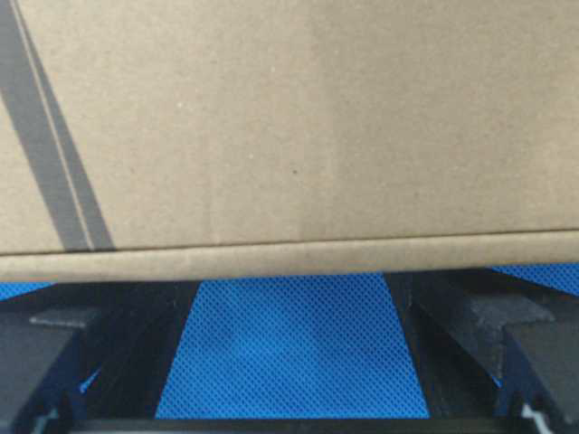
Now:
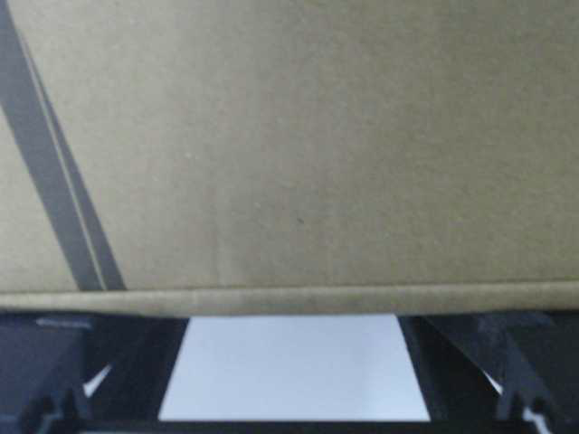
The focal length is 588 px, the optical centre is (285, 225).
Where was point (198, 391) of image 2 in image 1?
out of view
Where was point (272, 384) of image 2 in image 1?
out of view
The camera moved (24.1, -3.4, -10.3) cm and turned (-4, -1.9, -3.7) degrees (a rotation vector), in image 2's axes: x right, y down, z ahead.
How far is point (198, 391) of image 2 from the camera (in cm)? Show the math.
Same point in image 1: out of view, so can't triangulate
Depth ≈ 28.4 cm
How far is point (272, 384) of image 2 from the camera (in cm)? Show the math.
Same point in image 1: out of view, so can't triangulate
Depth ≈ 28.2 cm
